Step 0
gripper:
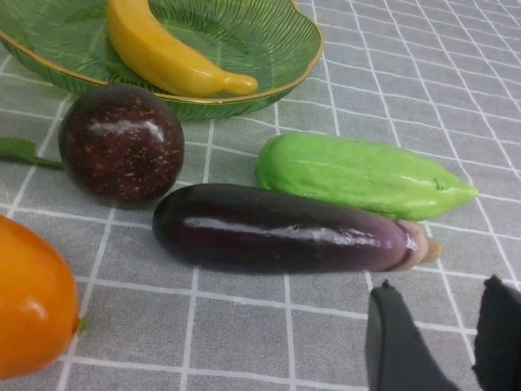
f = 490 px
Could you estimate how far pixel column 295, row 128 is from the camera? Roughly 36.8 cm.
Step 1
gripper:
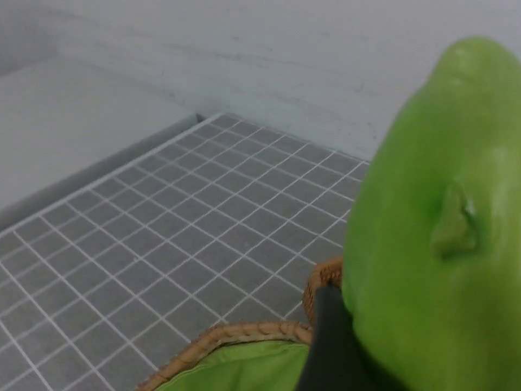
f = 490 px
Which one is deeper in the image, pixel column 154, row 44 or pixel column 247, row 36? Pixel column 154, row 44 is the farther one.
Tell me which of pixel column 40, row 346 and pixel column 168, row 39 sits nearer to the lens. That's pixel column 40, row 346.
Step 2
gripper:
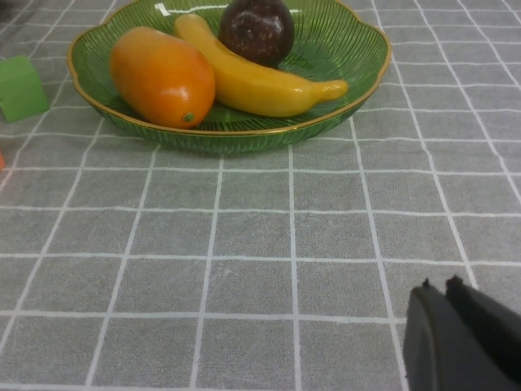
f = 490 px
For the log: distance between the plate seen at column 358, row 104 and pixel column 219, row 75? I get 10.9 cm.
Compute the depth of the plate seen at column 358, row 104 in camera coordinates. The camera is 33.1 cm from the plate seen at column 358, row 104.
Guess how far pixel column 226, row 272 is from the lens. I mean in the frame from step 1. Estimated at 52.9 cm.
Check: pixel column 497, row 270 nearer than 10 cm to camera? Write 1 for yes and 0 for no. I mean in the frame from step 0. 0
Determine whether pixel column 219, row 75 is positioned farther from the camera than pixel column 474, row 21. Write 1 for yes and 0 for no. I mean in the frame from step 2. 0
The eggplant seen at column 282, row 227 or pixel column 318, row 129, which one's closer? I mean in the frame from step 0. That's the eggplant seen at column 282, row 227.
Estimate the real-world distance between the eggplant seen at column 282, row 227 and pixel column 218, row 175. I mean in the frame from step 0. approx 8.3 cm
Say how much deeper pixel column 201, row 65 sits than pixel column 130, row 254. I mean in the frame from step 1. Around 25.4 cm, I think.
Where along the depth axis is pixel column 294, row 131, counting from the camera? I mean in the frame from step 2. Pixel column 294, row 131 sits about 31.9 cm away.
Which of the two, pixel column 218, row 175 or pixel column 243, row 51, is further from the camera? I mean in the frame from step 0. Pixel column 243, row 51.
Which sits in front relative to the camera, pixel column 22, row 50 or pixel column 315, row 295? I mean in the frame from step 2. Looks like pixel column 315, row 295.
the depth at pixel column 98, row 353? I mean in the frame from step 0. I'd estimate 20.9 cm.
